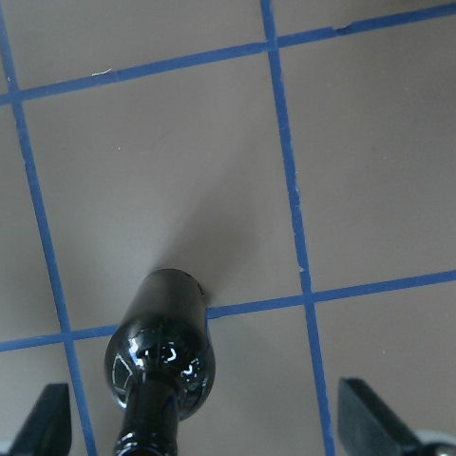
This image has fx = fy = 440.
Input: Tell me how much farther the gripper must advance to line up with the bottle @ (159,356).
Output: 8.7cm or so.
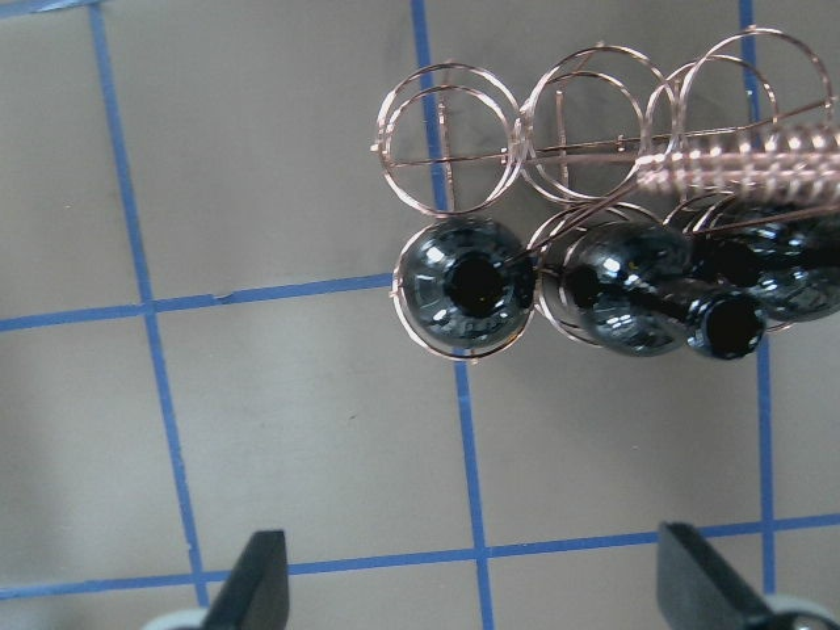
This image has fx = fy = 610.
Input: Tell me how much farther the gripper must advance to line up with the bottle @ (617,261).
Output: 15.8cm or so.
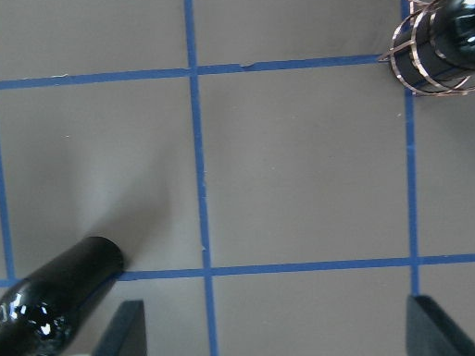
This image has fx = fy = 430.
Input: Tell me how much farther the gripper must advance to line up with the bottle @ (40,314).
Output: 17.6cm or so.
